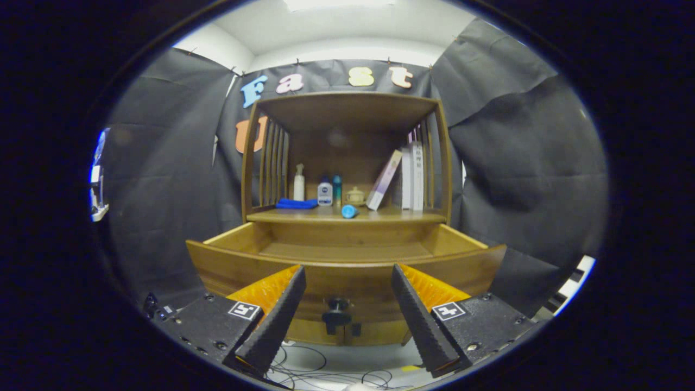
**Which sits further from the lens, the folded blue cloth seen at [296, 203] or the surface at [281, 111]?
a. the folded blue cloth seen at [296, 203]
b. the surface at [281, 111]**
a.

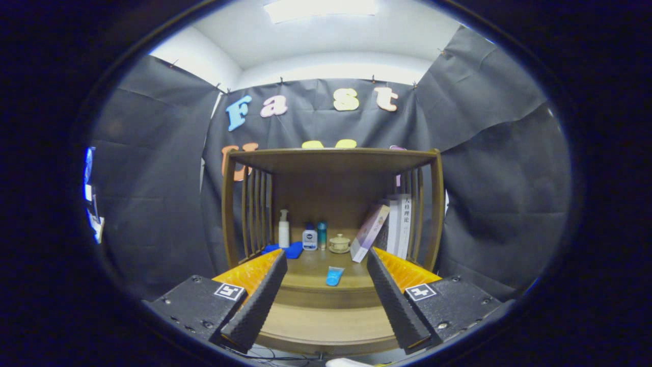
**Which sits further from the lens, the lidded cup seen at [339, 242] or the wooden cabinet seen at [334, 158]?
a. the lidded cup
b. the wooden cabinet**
a.

